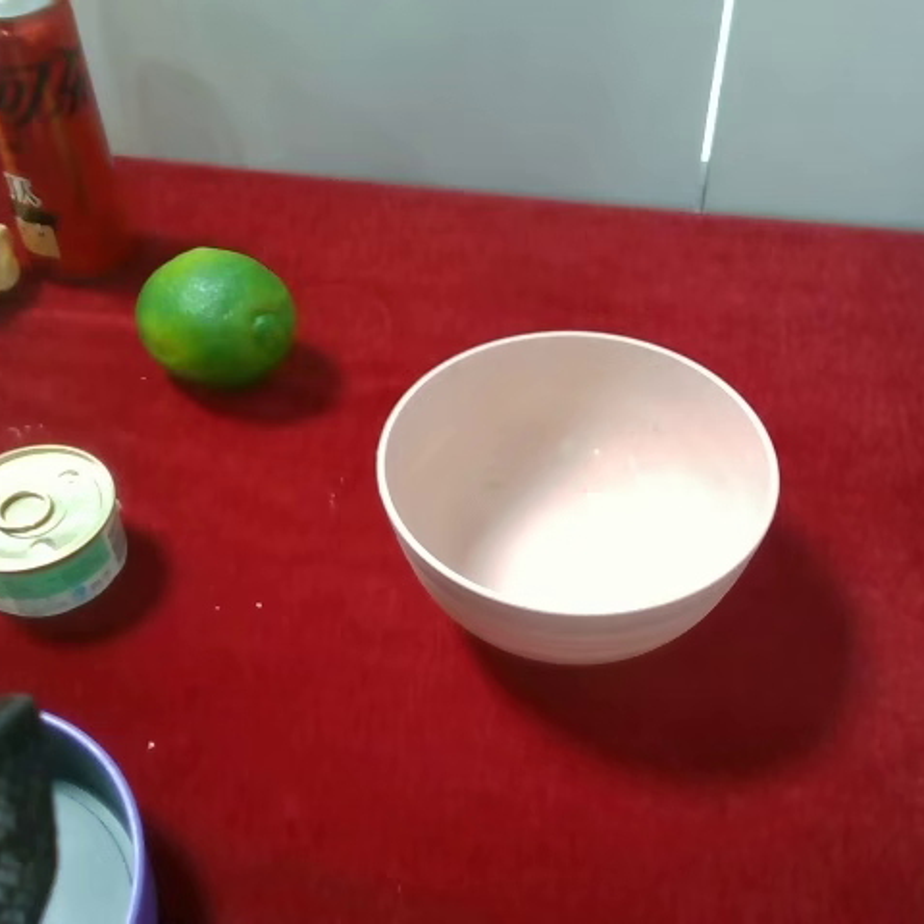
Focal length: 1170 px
What forward distance along the gripper's pointing direction separates the fingertips from the lime at (x=218, y=316) (millimeters)? Just the number. 416
sideways offset the lime at (x=218, y=316) vs gripper
[millimeters] 102 left
